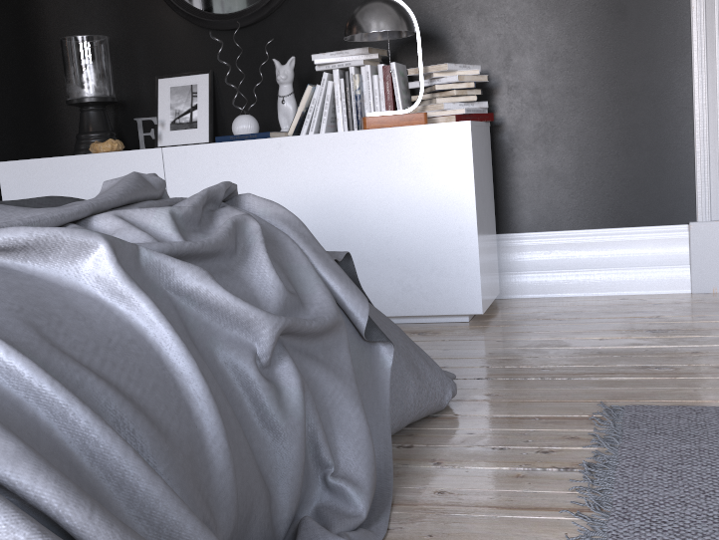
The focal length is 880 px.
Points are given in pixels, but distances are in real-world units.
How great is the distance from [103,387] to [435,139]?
2.68 metres

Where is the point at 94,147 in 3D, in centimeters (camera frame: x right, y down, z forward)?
(-135, -62, 453)

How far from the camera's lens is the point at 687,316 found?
12.1 ft

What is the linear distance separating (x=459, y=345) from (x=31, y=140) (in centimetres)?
301

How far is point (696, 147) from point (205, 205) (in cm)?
272

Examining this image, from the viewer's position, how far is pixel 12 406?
1166 millimetres

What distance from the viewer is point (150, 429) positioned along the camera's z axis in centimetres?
136

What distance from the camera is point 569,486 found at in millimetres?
1995

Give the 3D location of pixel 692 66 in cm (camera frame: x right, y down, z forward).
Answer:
(154, -94, 406)

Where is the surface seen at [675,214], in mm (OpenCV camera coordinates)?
(1508, -263, 4190)

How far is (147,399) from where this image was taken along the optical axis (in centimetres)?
142

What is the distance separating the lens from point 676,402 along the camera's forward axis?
254cm

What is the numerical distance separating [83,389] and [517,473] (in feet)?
3.80

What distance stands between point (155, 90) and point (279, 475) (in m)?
3.51

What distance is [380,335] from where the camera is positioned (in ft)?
7.39

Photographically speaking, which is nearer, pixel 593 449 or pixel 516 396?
pixel 593 449

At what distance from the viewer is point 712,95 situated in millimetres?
4060

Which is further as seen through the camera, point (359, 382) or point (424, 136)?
point (424, 136)

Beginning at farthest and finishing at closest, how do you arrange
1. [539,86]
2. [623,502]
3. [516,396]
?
[539,86]
[516,396]
[623,502]

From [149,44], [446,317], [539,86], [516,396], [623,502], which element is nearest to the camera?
[623,502]

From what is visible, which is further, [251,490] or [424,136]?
[424,136]

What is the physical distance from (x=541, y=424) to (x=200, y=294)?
115cm

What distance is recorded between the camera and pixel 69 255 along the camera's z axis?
1.56 metres
